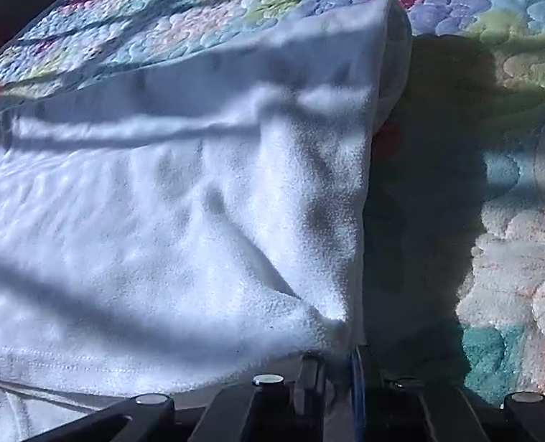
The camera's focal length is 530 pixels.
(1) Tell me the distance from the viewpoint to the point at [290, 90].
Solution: About 11.5 inches
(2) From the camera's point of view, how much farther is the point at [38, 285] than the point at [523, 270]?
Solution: About 3.6 inches
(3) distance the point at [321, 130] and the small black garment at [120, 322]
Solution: Not found
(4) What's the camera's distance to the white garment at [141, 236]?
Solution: About 10.8 inches
